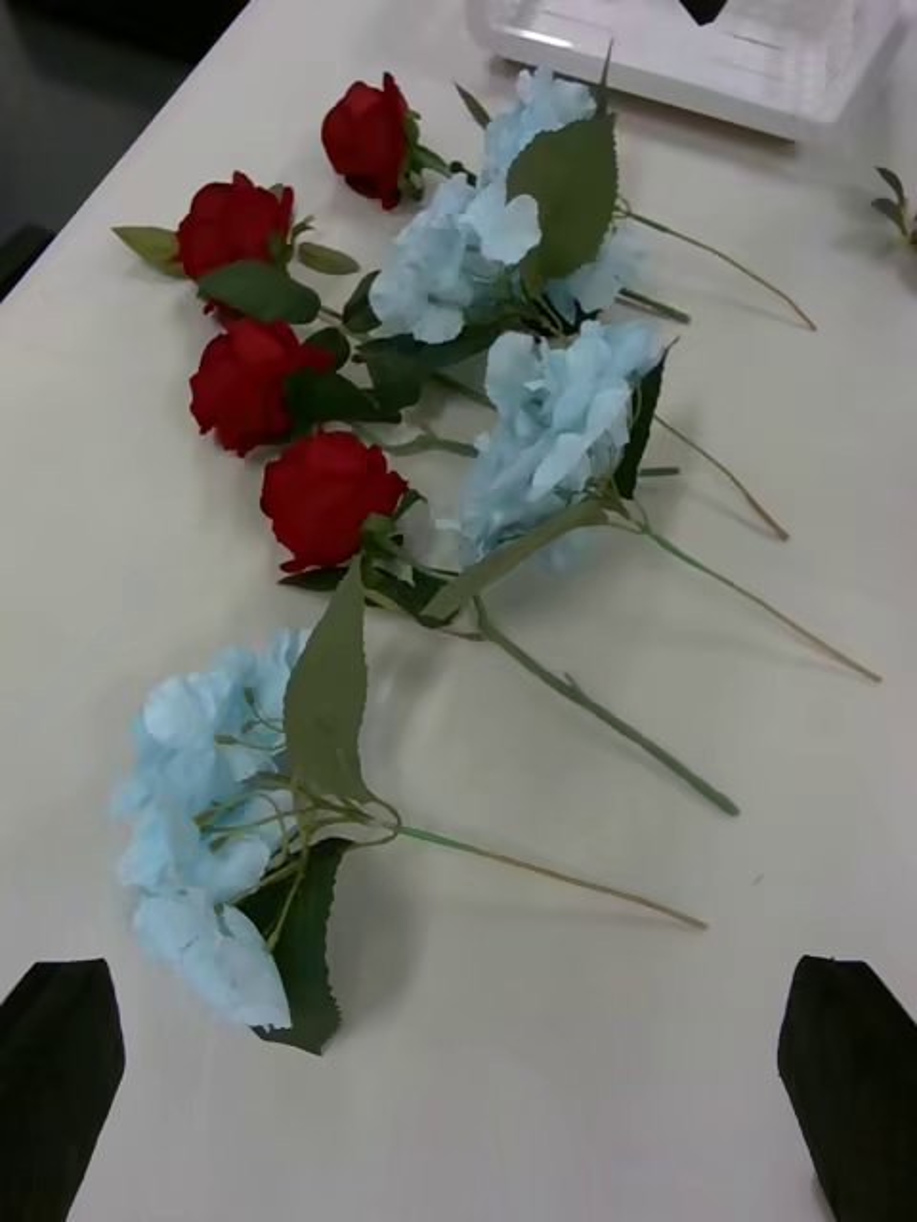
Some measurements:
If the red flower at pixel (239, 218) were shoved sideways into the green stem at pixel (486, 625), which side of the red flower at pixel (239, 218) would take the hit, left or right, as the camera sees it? right
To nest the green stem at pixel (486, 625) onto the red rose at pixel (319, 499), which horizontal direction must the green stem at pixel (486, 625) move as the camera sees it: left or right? left
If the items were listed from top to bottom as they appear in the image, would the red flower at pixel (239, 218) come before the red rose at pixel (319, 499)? yes
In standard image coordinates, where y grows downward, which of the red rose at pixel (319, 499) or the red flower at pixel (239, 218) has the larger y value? the red rose
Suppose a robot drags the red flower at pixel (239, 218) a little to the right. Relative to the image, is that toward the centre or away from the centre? toward the centre
